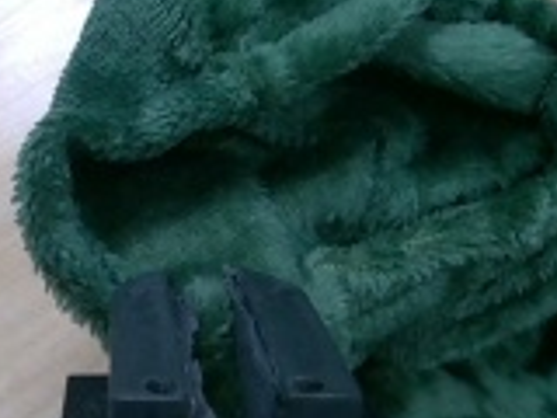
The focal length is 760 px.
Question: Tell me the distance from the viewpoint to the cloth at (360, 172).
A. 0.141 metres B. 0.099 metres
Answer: A

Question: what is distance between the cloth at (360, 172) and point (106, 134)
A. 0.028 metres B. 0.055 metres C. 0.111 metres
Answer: B

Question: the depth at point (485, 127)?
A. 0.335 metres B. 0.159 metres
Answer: B

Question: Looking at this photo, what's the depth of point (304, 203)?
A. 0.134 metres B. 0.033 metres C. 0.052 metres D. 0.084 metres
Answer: A

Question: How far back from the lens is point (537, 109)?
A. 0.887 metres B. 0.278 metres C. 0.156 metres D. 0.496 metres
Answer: C

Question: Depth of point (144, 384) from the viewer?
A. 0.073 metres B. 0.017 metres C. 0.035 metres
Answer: A

